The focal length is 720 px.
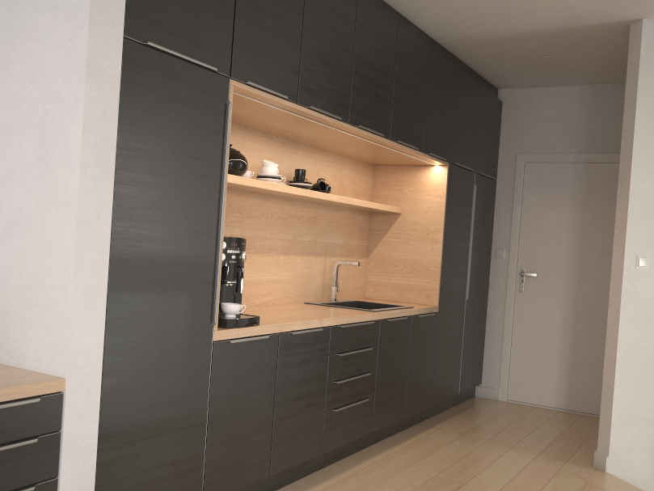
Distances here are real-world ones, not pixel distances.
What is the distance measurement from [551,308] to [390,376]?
210 cm

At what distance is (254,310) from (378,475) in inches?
44.7

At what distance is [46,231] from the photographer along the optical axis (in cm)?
238

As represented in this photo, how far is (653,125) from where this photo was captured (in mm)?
4313

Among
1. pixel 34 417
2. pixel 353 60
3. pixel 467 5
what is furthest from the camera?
pixel 467 5

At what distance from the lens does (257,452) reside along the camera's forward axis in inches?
130

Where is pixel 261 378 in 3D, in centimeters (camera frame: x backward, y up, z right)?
(-329, -61, -30)

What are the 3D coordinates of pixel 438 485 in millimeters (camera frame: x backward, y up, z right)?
(-3812, -1282, 595)

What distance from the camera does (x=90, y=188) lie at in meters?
2.35

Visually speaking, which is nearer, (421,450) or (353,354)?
(353,354)

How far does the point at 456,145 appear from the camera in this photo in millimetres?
5348

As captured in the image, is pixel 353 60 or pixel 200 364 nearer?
pixel 200 364

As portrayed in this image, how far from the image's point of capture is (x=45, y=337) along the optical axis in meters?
2.37

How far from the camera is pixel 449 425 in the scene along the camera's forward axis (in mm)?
5184

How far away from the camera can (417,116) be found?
468cm

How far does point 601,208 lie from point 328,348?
10.3ft

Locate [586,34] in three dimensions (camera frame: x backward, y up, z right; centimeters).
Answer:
(-464, 135, 166)

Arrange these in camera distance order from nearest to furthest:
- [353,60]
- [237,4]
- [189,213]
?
[189,213] < [237,4] < [353,60]

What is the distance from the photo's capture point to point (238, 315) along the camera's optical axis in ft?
10.9

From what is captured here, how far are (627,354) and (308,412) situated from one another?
2001 millimetres

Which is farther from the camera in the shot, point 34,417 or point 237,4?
point 237,4

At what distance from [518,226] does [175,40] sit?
420 centimetres

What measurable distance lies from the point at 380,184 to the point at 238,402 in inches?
108
